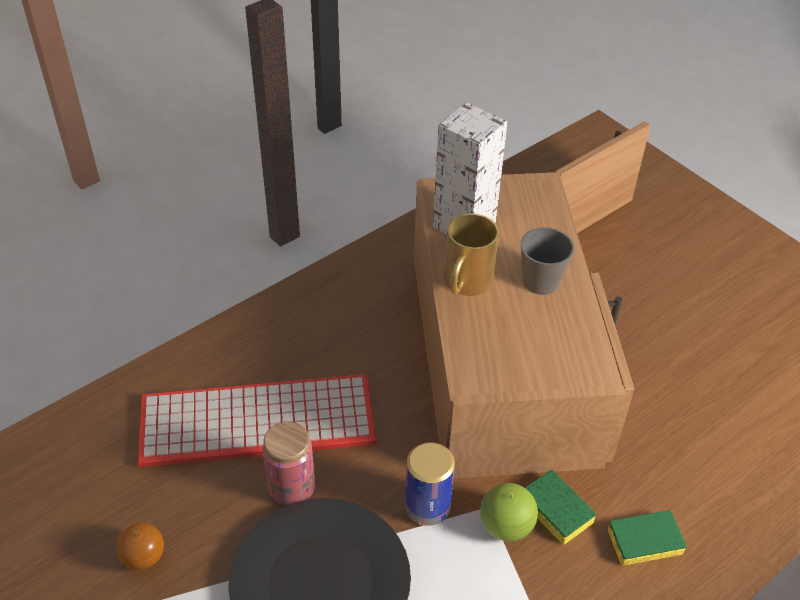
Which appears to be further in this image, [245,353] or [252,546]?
[245,353]

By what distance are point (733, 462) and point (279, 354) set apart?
73.7 centimetres

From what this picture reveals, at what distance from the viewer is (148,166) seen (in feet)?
9.97

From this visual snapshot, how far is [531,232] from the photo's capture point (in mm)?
1516

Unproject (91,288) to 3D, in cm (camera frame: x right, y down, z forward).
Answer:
(-81.7, -3.0, 269.8)

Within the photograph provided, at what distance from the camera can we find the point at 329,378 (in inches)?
64.31

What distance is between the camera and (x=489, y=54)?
3.46m

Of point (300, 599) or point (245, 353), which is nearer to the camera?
point (300, 599)

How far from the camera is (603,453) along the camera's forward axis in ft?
4.96

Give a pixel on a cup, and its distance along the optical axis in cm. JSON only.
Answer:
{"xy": [545, 251], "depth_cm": 154.5}

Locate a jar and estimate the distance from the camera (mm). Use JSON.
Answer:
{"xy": [288, 463], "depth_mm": 1408}

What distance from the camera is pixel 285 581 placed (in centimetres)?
140.2

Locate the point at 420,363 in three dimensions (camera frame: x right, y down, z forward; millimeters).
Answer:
(34, 104, 1676)

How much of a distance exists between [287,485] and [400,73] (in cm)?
219.2

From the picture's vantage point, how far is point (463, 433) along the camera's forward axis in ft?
4.73

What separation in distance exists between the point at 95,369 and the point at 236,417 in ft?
3.48

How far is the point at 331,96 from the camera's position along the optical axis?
10.072ft

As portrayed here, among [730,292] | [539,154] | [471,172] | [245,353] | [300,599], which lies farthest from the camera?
[539,154]

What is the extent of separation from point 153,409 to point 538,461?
59.7cm
